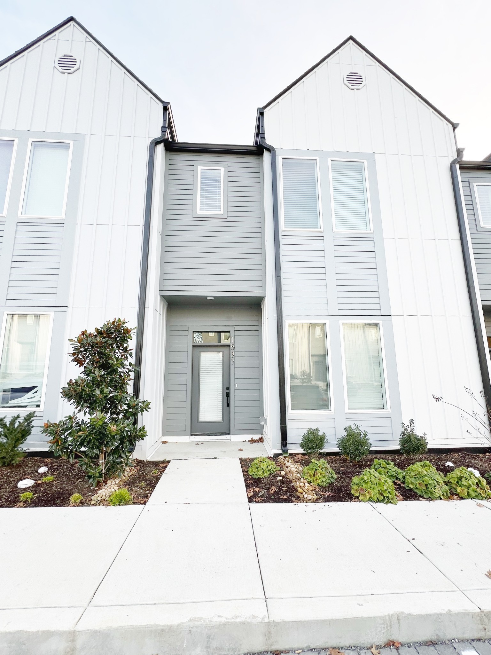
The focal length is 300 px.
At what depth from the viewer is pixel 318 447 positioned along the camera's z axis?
5516 millimetres

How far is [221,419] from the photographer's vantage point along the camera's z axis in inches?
276

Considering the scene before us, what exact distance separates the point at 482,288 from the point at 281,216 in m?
5.11

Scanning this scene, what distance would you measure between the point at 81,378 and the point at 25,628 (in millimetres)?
2847

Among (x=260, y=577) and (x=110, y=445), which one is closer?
(x=260, y=577)

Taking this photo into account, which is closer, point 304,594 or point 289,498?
point 304,594

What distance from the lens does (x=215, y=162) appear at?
23.1 feet

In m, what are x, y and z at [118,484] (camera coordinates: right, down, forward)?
(-1.82, 2.25, 4.29)

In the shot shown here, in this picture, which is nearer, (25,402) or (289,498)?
(289,498)

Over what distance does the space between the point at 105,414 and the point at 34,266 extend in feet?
12.2

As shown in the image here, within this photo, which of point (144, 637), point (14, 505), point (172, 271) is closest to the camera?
point (144, 637)

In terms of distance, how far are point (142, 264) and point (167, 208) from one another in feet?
5.53

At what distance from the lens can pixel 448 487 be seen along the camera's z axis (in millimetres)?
4094

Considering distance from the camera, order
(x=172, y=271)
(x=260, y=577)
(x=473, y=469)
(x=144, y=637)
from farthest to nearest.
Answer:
(x=172, y=271)
(x=473, y=469)
(x=260, y=577)
(x=144, y=637)

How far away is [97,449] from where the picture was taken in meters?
4.32

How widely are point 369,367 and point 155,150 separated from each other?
21.4 ft

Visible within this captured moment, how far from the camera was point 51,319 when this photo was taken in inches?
231

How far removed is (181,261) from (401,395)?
5395 mm

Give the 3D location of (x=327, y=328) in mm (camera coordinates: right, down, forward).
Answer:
(1711, 23, 6266)

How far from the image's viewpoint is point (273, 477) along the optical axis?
4.52m

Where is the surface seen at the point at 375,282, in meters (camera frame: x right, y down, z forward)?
(2.83, -0.97, 6.51)

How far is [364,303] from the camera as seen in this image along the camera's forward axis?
21.0 feet

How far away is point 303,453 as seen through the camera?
223 inches
